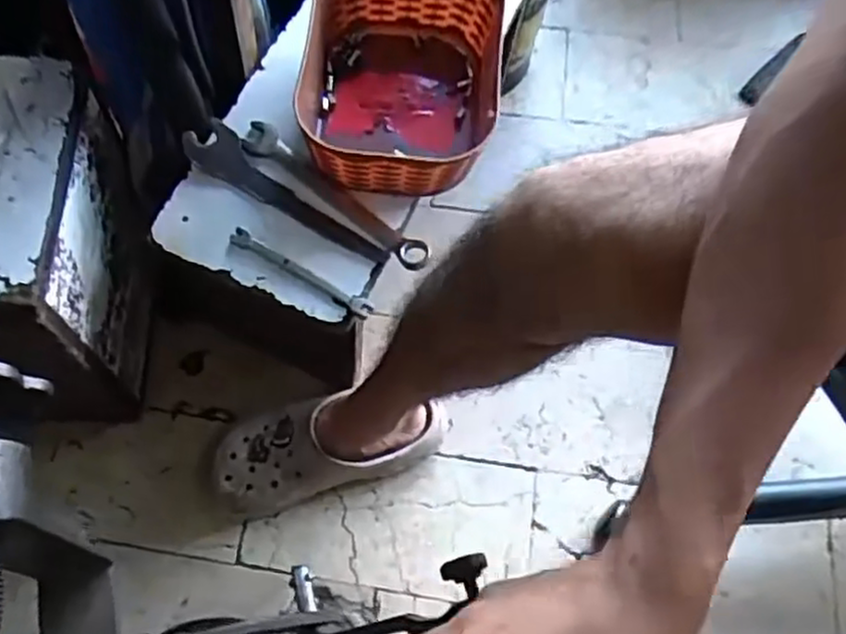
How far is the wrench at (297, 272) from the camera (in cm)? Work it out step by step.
Edges: (232, 234), (371, 313)
Actual size across the view ≈ 13.3 cm
Size in the image = √((371 - 232)² + (313 - 234)²) = 160 px
Focal length ≈ 720 px
Distance from the camera = focal length · actual size / size in the image = 720 · 13.3 / 160 = 59.9 cm
